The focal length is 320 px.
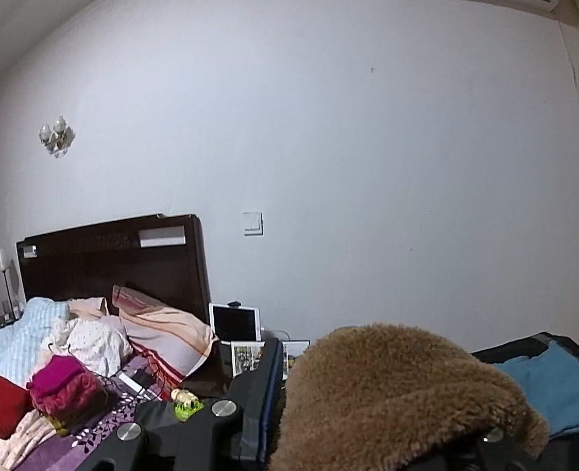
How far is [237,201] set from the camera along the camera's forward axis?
51.79 inches

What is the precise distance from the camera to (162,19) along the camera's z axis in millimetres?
1298

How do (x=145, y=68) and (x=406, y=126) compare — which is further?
(x=145, y=68)

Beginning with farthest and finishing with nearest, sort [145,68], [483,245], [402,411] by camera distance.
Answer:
[145,68]
[483,245]
[402,411]

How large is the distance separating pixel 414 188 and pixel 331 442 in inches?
47.71

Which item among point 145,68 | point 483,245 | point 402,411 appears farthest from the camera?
point 145,68

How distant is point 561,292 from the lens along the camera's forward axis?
103.3 centimetres

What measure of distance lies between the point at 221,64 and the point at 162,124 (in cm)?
38.8

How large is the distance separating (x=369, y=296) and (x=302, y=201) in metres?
0.47

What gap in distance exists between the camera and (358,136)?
1179 millimetres

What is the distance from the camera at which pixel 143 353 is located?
4.044ft

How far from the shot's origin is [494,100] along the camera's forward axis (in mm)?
1023

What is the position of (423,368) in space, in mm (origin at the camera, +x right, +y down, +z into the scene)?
(35, 35, 74)

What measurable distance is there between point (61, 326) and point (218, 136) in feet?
3.83

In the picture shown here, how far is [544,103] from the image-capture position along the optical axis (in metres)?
0.96

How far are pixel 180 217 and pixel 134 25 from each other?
1.18m

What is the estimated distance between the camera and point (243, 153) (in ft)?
4.22

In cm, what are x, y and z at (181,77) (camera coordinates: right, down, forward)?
(-51.7, -75.4, 131.0)

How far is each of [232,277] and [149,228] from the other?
47.4cm

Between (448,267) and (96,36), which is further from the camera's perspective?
(96,36)

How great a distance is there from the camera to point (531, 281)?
3.510ft

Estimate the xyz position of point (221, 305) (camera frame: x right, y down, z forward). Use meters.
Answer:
(-0.266, 0.269, 1.199)
